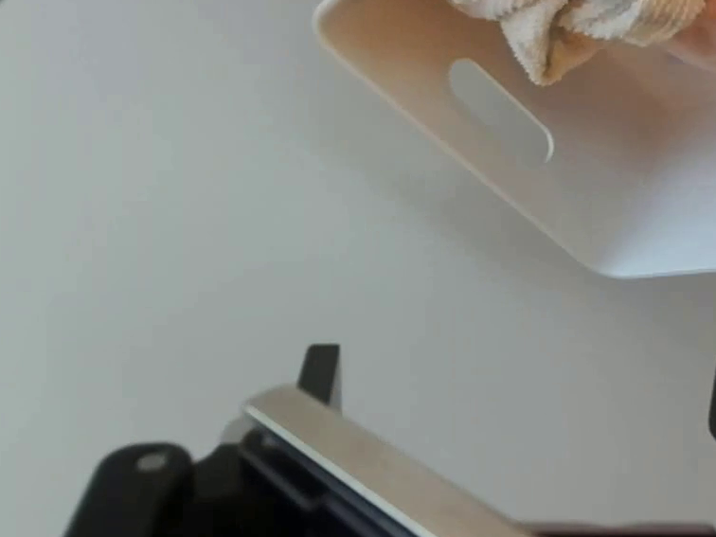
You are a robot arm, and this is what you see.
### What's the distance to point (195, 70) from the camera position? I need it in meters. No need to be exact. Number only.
0.71

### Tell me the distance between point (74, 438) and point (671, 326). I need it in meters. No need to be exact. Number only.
0.58

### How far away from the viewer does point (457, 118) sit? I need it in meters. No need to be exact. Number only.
0.47

